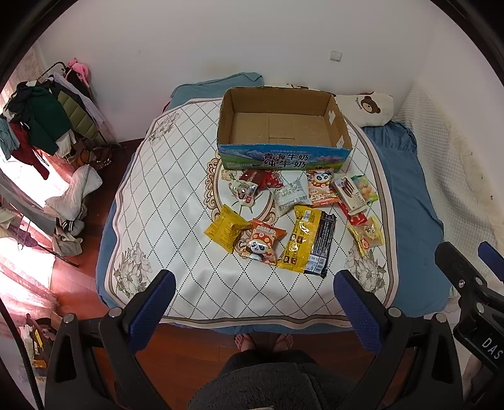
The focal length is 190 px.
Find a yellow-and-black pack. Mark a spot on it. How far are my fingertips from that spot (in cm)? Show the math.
Where the fingertips would meet: at (253, 263), depth ~ 13.1 cm
Yellow-and-black pack: at (307, 241), depth ~ 41.4 cm
Forward = object depth - fingertip depth = 41.4 - 13.1 = 28.3 cm
Right of the fingertips ~ 11.9 cm
Down from the fingertips ~ 2.9 cm
Total distance = sqrt(forward**2 + right**2 + down**2) = sqrt(28.3**2 + 11.9**2 + 2.9**2) = 30.8 cm
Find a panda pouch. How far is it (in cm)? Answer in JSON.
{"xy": [264, 241], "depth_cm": 41.0}
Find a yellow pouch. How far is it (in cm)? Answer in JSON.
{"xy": [226, 227], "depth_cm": 41.3}
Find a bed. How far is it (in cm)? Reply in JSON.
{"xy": [406, 195], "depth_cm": 80.2}
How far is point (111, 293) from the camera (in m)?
0.395
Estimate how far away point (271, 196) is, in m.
0.462
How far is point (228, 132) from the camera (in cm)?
51.3
